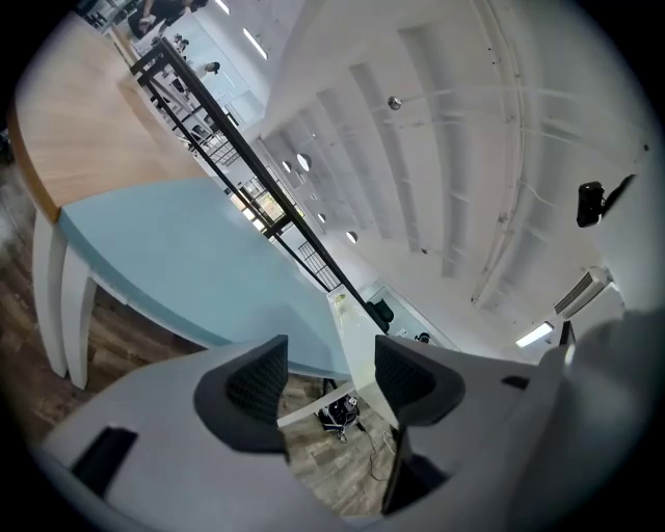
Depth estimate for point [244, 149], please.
0.762 m
